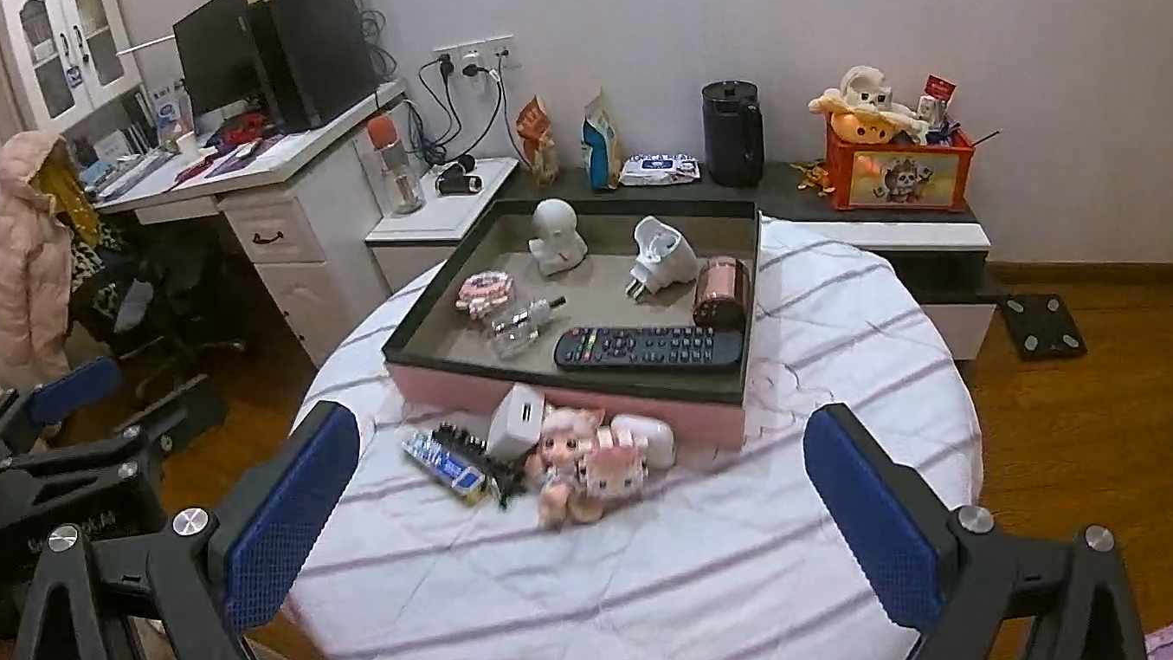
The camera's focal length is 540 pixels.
Query: Could you figure out which of the copper-coloured cylinder and the white cube-shaped charger is farther away?
a. the white cube-shaped charger
b. the copper-coloured cylinder
Result: b.
Query: Looking at the picture, what's the actual width of the copper-coloured cylinder?
a. 10 cm
b. 7 cm
c. 3 cm
d. 4 cm
Result: d.
Query: I want to know how far the white figurine is from the camera.
a. 97 cm
b. 52 cm
Result: b.
Query: I want the one farther from the camera, the blue rectangular lighter-like box or the white plug adapter.
a. the blue rectangular lighter-like box
b. the white plug adapter
Result: b.
Query: Depth check: which is nearer the camera, the white rounded case or the black remote control?
a. the white rounded case
b. the black remote control
Result: a.
